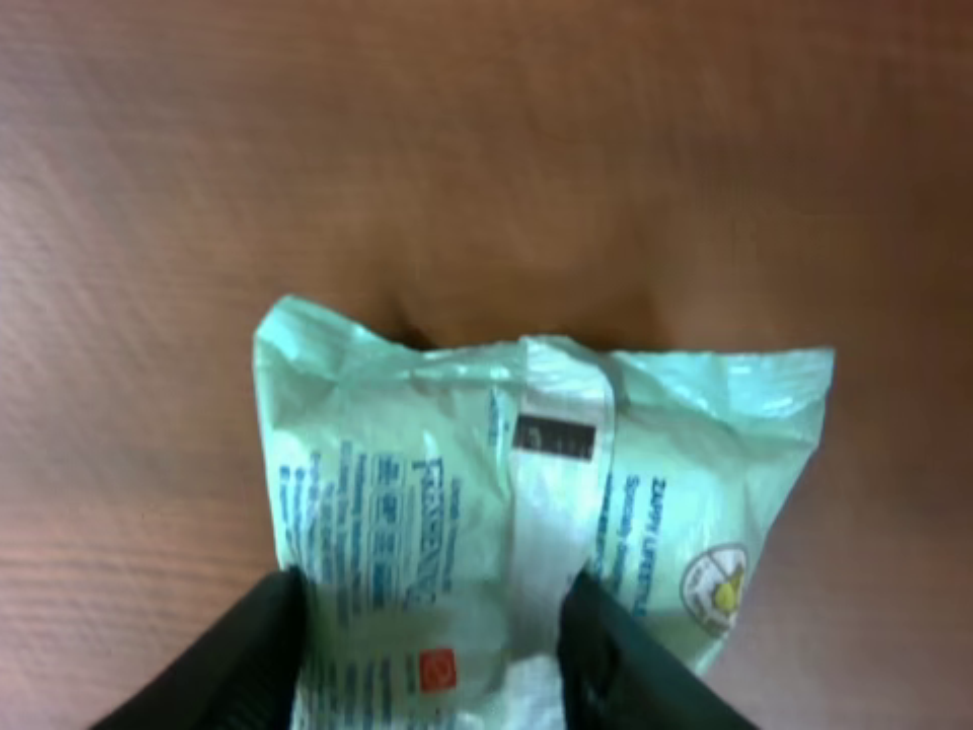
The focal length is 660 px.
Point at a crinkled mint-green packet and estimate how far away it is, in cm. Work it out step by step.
Pixel: (487, 469)
Endpoints: (273, 510), (757, 558)
Apparent size = √((757 - 273)² + (558 - 510)²) = 486 px
Physical size ≈ 7.1 cm
Depth = focal length × physical size / apparent size = 660 × 7.1 / 486 = 9.6 cm
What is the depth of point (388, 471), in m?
0.092
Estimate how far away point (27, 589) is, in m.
0.113
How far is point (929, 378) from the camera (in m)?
0.116
